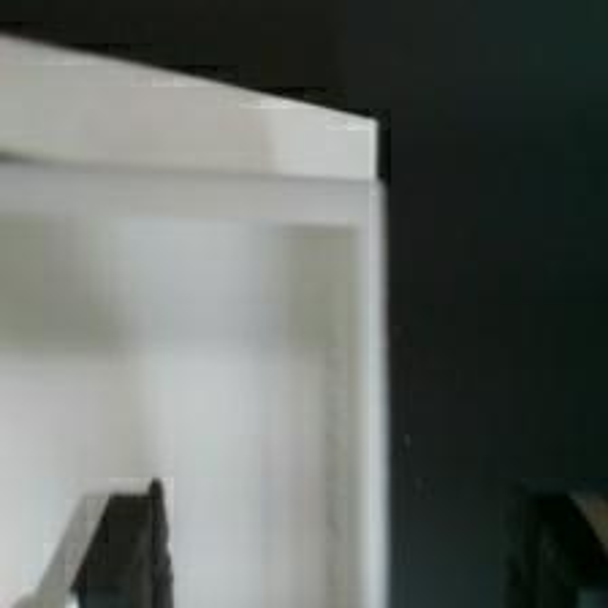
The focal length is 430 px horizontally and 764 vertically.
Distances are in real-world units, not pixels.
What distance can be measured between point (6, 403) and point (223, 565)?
9.3cm

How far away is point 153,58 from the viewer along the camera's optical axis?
0.565ft

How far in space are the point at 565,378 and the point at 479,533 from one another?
0.065 m

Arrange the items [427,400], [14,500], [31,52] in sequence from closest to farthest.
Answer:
1. [31,52]
2. [14,500]
3. [427,400]

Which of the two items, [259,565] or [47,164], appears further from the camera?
[259,565]

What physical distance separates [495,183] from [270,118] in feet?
0.384

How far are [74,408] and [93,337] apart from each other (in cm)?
1.7

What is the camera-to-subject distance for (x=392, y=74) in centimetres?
19.5

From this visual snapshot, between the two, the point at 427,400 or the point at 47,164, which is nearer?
the point at 47,164

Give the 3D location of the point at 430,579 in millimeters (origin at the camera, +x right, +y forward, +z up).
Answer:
(60, 213, -78)

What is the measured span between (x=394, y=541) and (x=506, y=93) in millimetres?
133

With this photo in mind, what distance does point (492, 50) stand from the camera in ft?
0.672

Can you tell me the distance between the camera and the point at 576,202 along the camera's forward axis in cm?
21.9

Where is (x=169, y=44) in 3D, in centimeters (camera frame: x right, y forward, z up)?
(-5.6, 17.3, 5.8)

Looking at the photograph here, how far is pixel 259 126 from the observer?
156mm

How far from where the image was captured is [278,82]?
183 millimetres

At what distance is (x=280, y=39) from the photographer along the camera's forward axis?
0.599 feet

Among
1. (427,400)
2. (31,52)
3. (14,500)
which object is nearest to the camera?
(31,52)

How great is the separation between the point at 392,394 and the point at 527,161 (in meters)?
0.094

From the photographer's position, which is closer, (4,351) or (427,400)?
(4,351)

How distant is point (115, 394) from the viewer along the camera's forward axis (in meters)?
0.173

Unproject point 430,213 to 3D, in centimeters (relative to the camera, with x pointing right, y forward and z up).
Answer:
(5.7, 20.2, 2.3)

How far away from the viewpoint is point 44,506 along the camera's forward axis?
0.170 metres
